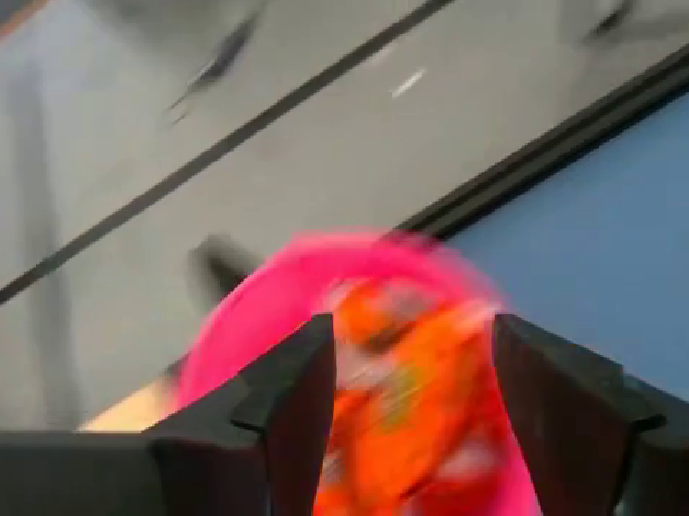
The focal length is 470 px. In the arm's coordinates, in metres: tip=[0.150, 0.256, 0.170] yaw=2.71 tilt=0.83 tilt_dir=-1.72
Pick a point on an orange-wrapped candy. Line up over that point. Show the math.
Orange-wrapped candy: at (405, 387)
Going straight down, the gripper lands at: (456, 390)
Gap right in the picture ~ -0.019 m
Gap up in the picture ~ 0.002 m
Picture right, in the arm's axes = (cos(yaw), sin(yaw)) = (cos(2.71), sin(2.71)) = (-0.908, 0.418)
Picture up, in the arm's axes = (-sin(yaw), cos(yaw)) = (-0.418, -0.908)
Move = gap right * picture right + gap up * picture up = -0.019 * (-0.908, 0.418) + 0.002 * (-0.418, -0.908) = (0.016, -0.010) m
New position = tip + move = (0.150, 0.256) + (0.016, -0.010) = (0.166, 0.246) m
Distance to move = sqrt(0.016**2 + (-0.010)**2) = 0.019 m
Lined up to begin with (within 0.02 m)? 0.019 < 0.02, so yes
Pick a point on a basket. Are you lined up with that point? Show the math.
Basket: at (247, 307)
Going straight down, the gripper lands at: (456, 390)
Gap right in the picture ~ -0.090 m
Gap up in the picture ~ 0.041 m
Picture right, in the arm's axes = (cos(yaw), sin(yaw)) = (cos(2.71), sin(2.71)) = (-0.908, 0.418)
Picture up, in the arm's axes = (-sin(yaw), cos(yaw)) = (-0.418, -0.908)
Move = gap right * picture right + gap up * picture up = -0.090 * (-0.908, 0.418) + 0.041 * (-0.418, -0.908) = (0.065, -0.075) m
New position = tip + move = (0.150, 0.256) + (0.065, -0.075) = (0.215, 0.181) m
Distance to move = sqrt(0.065**2 + (-0.075)**2) = 0.099 m
Lined up (within 0.02 m)? 0.099 >= 0.02, so no
